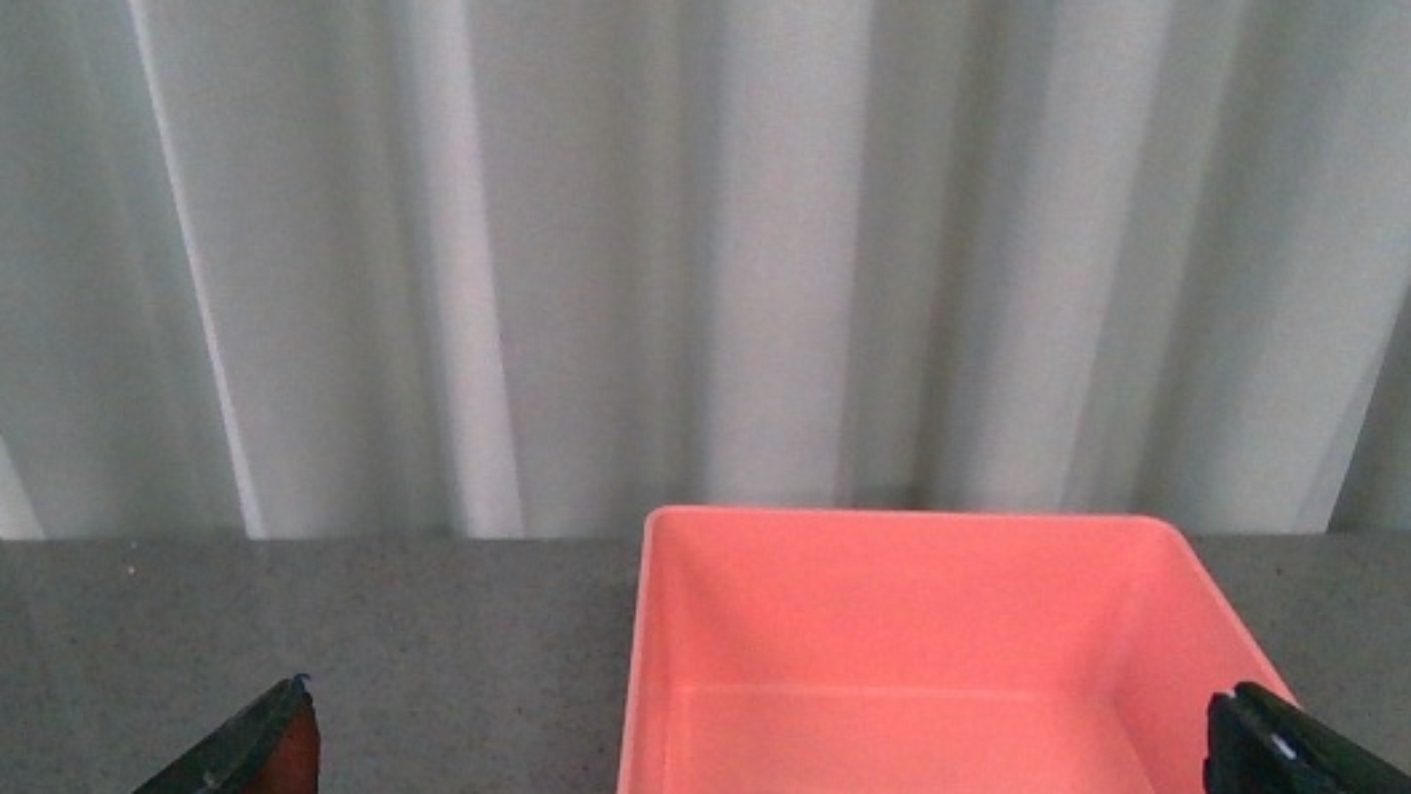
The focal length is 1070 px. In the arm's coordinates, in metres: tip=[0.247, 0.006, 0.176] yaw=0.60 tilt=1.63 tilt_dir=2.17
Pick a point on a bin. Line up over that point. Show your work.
Bin: pixel (909, 605)
Spot straight below the gripper: below the image
Gap right in the image: about 0.110 m
Gap up in the image: about 0.359 m
Image right, in the arm's axes = (cos(yaw), sin(yaw)) = (cos(0.60), sin(0.60)) = (0.825, 0.565)
Image up, in the arm's axes = (-sin(yaw), cos(yaw)) = (-0.565, 0.825)
Move = gap right * image right + gap up * image up = 0.110 * (0.825, 0.565) + 0.359 * (-0.565, 0.825) = (-0.112, 0.358) m
Target = tip + move = (0.247, 0.006) + (-0.112, 0.358) = (0.135, 0.364) m
Length of the move = sqrt((-0.112)^2 + 0.358^2) = 0.375 m
Lined up already (within 0.02 m)? 0.375 >= 0.02, so no
